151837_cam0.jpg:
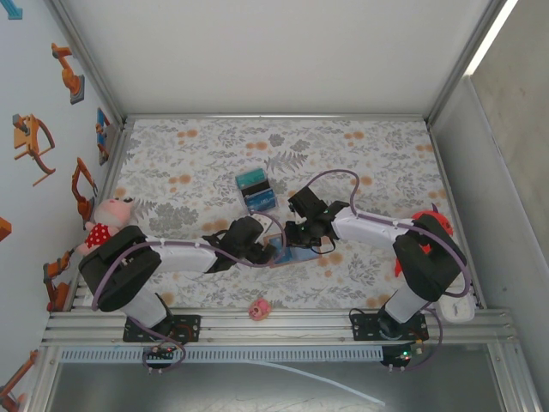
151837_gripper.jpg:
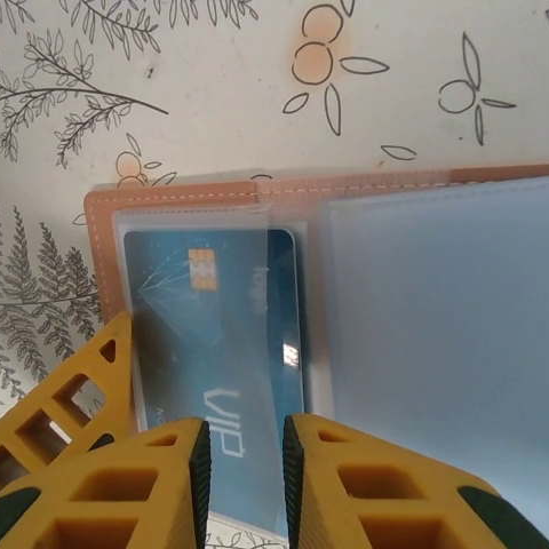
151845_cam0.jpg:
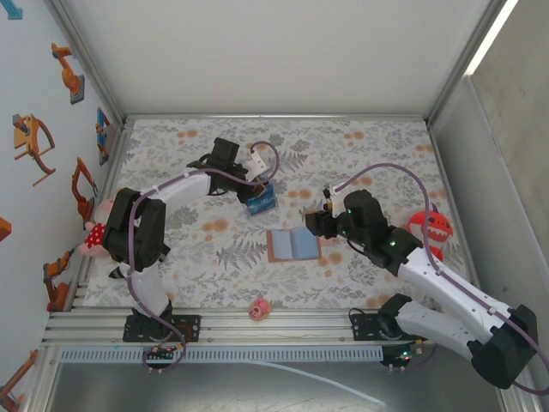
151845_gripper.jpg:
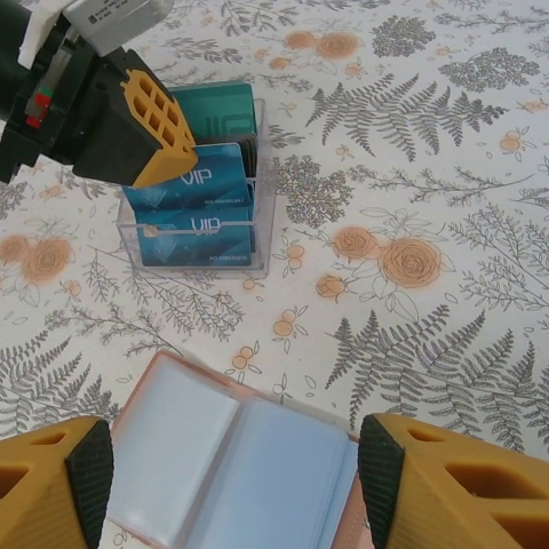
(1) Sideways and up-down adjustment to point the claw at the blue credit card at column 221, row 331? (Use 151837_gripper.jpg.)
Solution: Left 7 mm, up 5 mm
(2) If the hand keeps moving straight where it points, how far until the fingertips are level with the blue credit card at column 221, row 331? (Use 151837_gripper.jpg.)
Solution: 32 mm
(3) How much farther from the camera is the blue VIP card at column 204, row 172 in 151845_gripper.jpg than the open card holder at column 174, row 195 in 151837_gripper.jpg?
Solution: 171 mm
